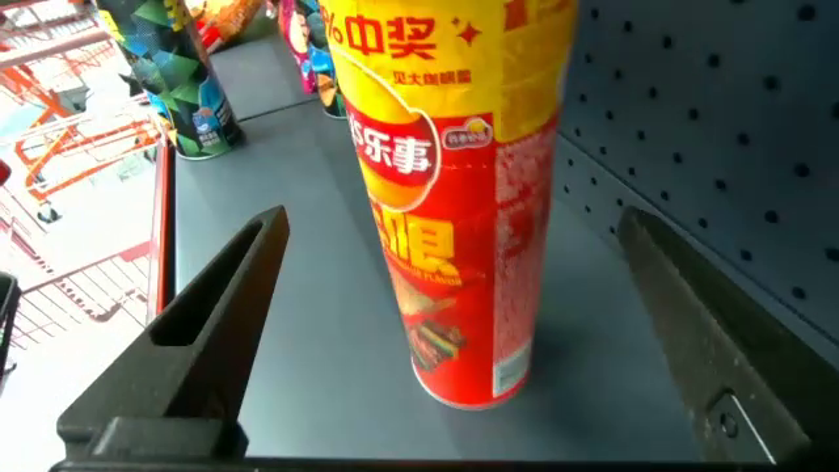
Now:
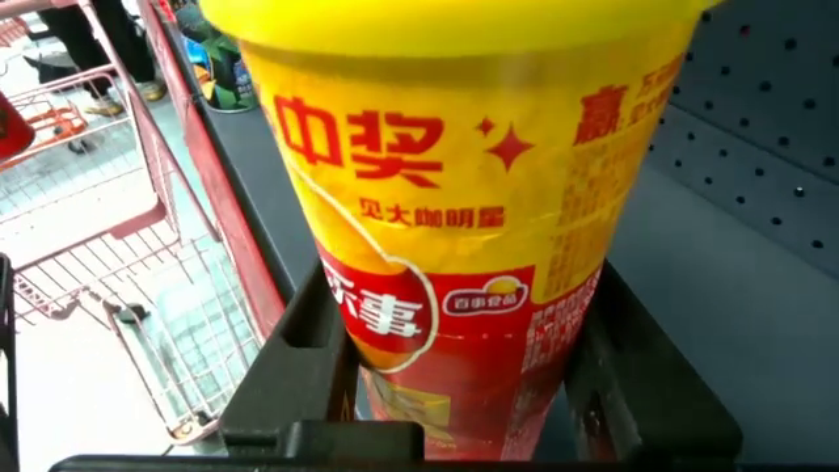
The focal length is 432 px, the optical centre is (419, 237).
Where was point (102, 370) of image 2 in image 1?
hidden
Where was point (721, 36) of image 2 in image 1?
[666, 120]
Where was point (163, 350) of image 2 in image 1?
hidden
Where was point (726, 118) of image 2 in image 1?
[676, 217]
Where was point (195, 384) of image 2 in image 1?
hidden
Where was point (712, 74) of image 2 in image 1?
[659, 162]
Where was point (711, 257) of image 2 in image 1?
[641, 388]
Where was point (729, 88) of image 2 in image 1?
[677, 182]
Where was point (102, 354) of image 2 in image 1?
hidden
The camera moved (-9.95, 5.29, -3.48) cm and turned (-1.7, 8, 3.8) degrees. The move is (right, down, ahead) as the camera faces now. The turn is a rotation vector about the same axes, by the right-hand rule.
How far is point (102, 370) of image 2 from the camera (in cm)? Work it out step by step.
Same point in image 1: hidden, so can't triangulate
Depth ≈ 110.6 cm
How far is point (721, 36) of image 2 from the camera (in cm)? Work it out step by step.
Same point in image 1: (666, 120)
Lens distortion: small
Corrected for the turn = (666, 120) rotated by (1.7, -8, -3.8) degrees = (585, 101)
Parallax in x = 585 - 721 = -136 px
Pixels from centre = 585 - 419 = 166 px
Depth = (focal length · move right - pixels from centre · move ahead) / parallax = (432 · (-9.95) - 166 · (-3.48)) / (-136) = (-4298.4 - (-577.68)) / (-136) = -3720.72 / (-136) = 27.4 cm
